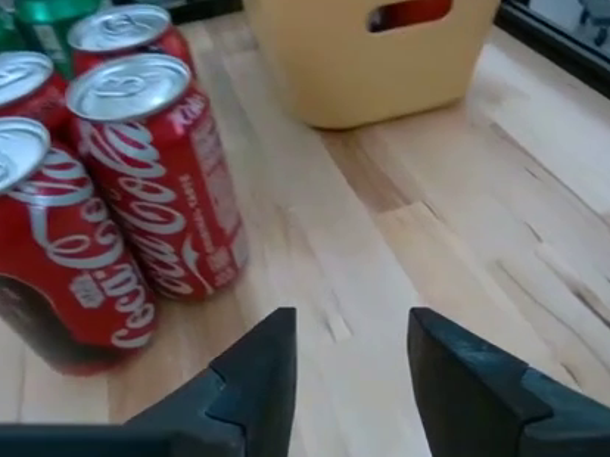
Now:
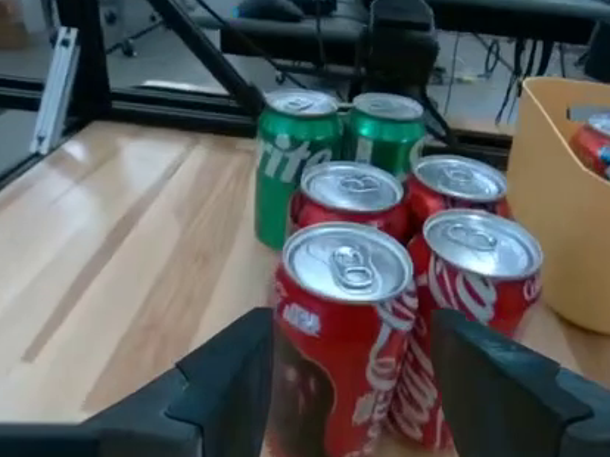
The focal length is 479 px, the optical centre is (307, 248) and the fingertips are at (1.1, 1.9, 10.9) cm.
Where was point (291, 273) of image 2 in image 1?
out of view
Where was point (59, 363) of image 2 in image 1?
out of view
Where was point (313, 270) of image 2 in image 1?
out of view
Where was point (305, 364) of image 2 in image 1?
out of view
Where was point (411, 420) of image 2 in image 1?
[172, 280]
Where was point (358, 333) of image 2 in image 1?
[11, 226]
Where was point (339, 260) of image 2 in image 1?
out of view
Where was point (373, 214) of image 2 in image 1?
[19, 102]
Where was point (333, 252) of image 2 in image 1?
out of view
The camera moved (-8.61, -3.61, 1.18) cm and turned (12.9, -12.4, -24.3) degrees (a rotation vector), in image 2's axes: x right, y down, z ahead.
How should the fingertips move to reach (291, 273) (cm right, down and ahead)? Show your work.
Match in image 1: out of view, so can't triangulate
Depth by eye: about 19.3 cm
Right of the camera = (x - centre x) * depth / focal length = (291 - 307) * 19.3 / 479 = -0.6 cm
Down from the camera = (y - centre y) * depth / focal length = (273 - 248) * 19.3 / 479 = 1.0 cm
Offset = (right, down, depth) - fingertips = (-0.6, 1.0, 19.3) - (1.1, 1.9, 10.9) = (-1.7, -0.9, 8.4) cm
Would the fingertips close on that exact spot? no
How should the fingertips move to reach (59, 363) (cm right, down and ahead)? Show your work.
Match in image 1: out of view, so can't triangulate
Depth by eye: about 29.3 cm
Right of the camera = (x - centre x) * depth / focal length = (59 - 307) * 29.3 / 479 = -15.2 cm
Down from the camera = (y - centre y) * depth / focal length = (363 - 248) * 29.3 / 479 = 7.0 cm
Offset = (right, down, depth) - fingertips = (-15.2, 7.0, 29.3) - (1.1, 1.9, 10.9) = (-16.3, 5.1, 18.4) cm
Would the fingertips close on that exact spot? no
